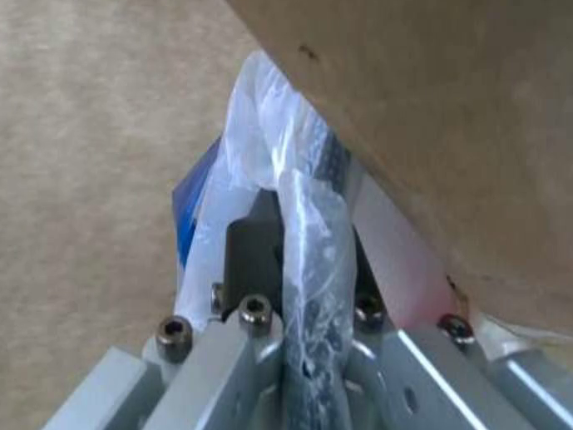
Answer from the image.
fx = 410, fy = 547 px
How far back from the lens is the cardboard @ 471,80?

roughly 2.6 inches

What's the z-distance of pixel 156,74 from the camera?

roughly 19.8 inches

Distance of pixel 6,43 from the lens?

roughly 17.4 inches

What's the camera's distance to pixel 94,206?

roughly 16.5 inches

